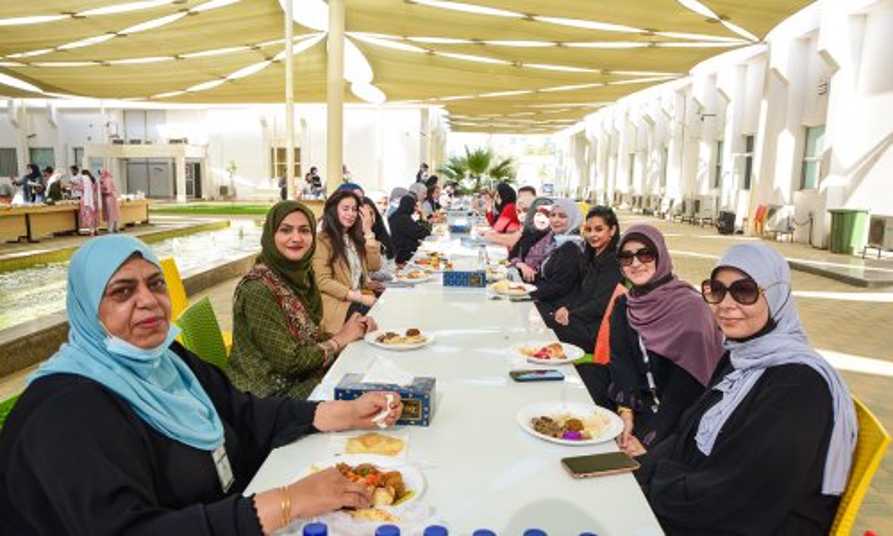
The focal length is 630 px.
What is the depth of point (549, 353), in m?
2.596
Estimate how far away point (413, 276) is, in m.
4.586
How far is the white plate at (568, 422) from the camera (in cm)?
193.3
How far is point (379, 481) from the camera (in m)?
1.469
